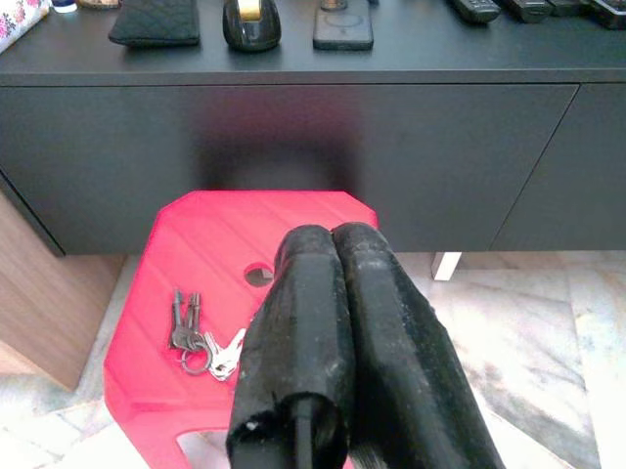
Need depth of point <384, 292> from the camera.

6.4 centimeters from the camera.

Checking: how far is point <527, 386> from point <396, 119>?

I'd say 62.7 centimeters.

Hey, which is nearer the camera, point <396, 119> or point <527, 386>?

That's point <396, 119>.

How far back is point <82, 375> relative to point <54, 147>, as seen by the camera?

It's 25.9 centimeters deeper.

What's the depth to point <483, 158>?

It's about 53.1 centimeters away.

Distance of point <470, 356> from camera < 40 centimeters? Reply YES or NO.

NO

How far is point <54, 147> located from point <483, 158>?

My estimate is 56.9 centimeters.

